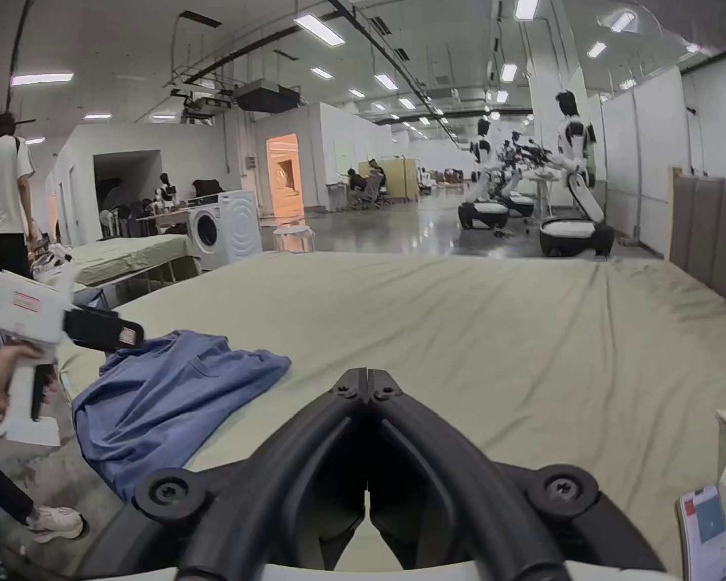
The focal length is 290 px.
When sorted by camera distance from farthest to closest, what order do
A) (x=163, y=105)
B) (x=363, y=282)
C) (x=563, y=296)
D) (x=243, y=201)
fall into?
1. (x=163, y=105)
2. (x=243, y=201)
3. (x=363, y=282)
4. (x=563, y=296)

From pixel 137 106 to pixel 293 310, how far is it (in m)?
8.65

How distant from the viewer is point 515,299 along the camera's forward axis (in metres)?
0.67

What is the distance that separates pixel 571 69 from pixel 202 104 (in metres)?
8.74

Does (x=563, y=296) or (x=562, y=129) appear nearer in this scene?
(x=563, y=296)

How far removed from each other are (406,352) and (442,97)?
338.69 inches

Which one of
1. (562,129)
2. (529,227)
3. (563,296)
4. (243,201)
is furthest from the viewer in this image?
(529,227)

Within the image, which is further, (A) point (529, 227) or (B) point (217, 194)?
(A) point (529, 227)

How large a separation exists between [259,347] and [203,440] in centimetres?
26.4

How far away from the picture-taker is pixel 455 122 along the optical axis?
21.593 ft

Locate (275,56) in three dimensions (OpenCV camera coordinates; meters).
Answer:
(-2.335, -6.014, 5.525)

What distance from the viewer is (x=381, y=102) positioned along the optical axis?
23.143ft

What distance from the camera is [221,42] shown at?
4.67 metres

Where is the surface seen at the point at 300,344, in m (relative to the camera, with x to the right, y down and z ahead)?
(-0.129, 0.113, 0.580)

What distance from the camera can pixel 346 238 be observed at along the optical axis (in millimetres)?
4330

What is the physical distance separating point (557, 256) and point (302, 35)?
23.417ft

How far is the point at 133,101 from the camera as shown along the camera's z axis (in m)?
4.80

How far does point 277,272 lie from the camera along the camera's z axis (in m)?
1.09

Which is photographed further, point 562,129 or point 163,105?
point 163,105

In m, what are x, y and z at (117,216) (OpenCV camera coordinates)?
(-5.444, -1.434, 4.649)

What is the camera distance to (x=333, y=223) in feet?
19.26

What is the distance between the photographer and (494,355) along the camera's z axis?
475mm

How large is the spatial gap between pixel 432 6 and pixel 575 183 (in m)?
5.72
